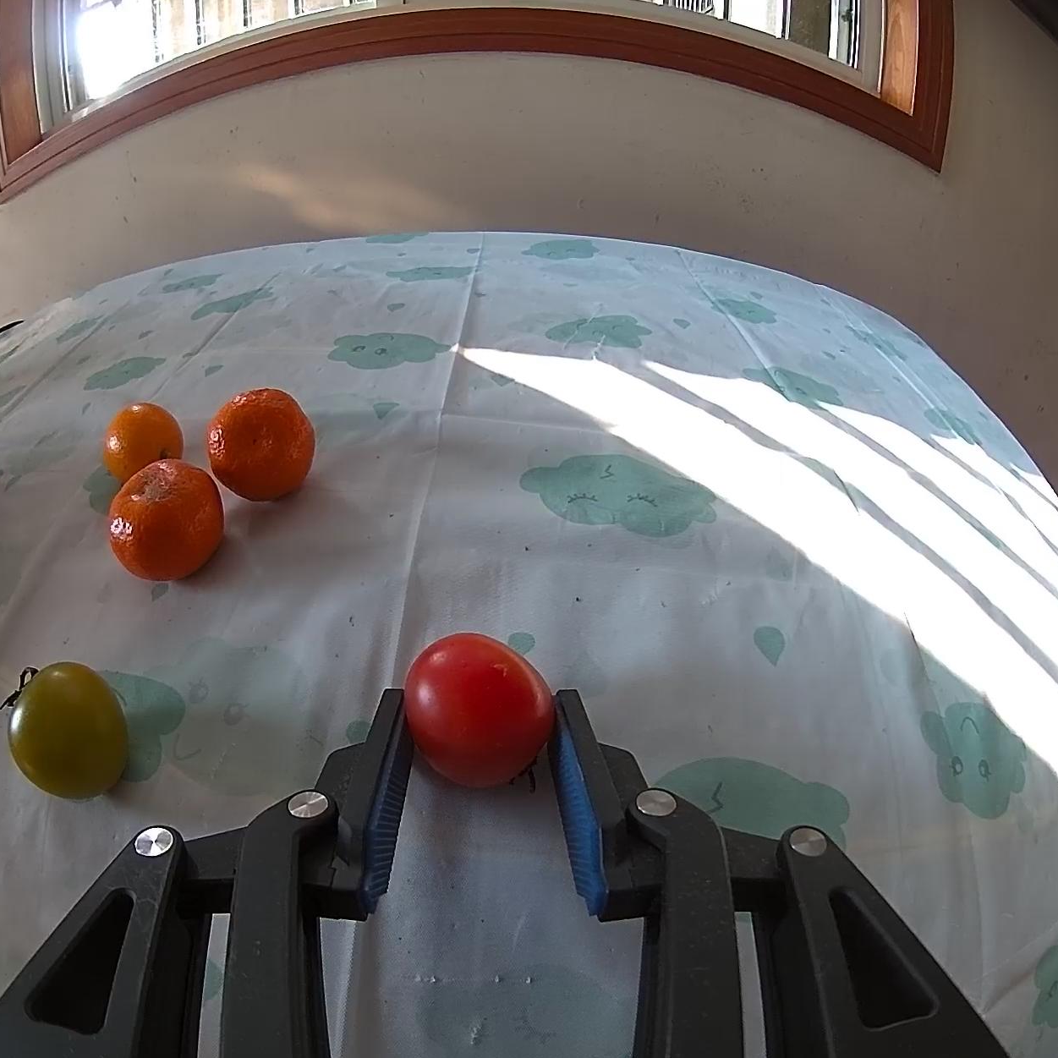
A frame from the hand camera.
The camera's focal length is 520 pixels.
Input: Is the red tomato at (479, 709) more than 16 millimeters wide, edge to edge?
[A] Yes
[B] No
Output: A
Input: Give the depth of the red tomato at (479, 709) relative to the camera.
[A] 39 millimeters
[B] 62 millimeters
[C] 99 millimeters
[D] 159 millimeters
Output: C
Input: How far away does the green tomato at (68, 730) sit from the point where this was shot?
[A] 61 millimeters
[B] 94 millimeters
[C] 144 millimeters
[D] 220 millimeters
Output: B
